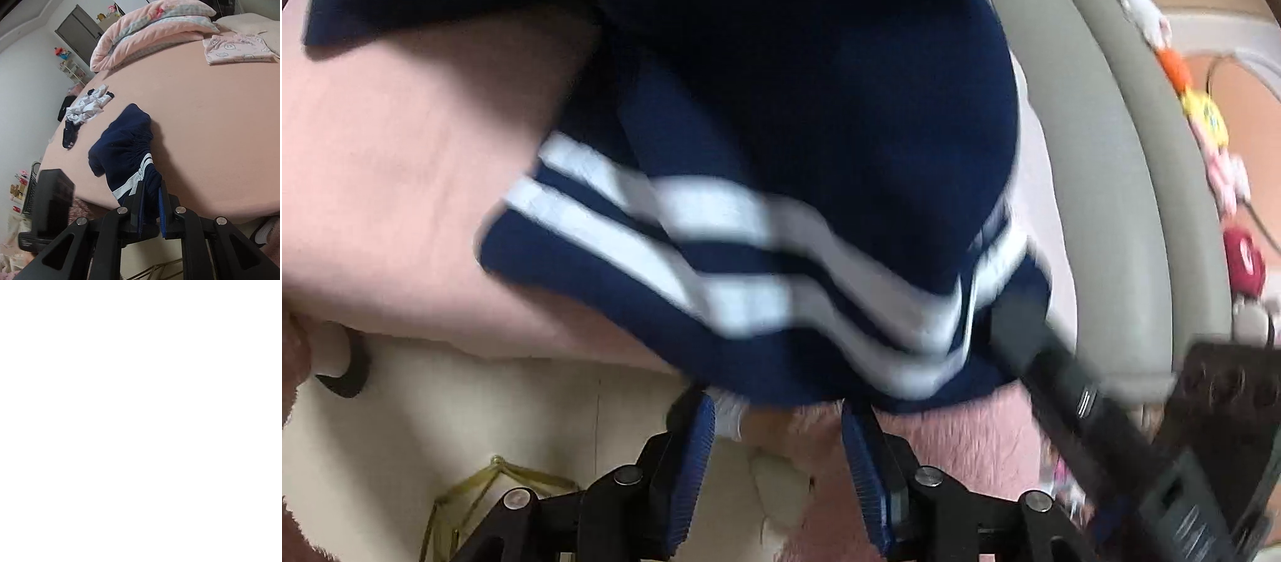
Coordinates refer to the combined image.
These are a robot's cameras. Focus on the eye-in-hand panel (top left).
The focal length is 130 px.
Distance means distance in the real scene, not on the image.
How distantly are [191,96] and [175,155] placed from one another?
156 millimetres

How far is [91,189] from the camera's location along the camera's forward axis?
0.299m

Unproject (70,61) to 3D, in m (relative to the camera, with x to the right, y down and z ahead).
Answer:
(-1.531, -1.685, 2.194)

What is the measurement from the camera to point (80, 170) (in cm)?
38.2

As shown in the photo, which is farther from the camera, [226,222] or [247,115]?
[247,115]

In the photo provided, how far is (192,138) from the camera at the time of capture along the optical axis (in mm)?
220

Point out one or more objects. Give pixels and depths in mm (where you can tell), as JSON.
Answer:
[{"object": "pink bed sheet", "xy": [227, 129], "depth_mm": 188}, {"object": "folded pink printed garment", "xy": [236, 50], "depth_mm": 259}, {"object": "navy garment", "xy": [122, 146]}, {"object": "folded pink quilt", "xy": [152, 28]}]

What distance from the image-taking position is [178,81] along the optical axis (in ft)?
1.171

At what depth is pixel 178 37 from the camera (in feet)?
1.795

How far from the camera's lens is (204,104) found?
0.819 feet

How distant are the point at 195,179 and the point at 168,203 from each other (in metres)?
0.112

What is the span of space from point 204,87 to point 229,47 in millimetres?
218

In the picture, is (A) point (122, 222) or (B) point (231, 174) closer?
(A) point (122, 222)

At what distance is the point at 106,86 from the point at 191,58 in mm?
521

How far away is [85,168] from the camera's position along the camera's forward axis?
0.371m

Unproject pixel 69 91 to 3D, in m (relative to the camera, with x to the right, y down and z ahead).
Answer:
(-1.386, -0.962, 2.209)

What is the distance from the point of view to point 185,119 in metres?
0.256

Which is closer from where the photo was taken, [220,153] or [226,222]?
[226,222]
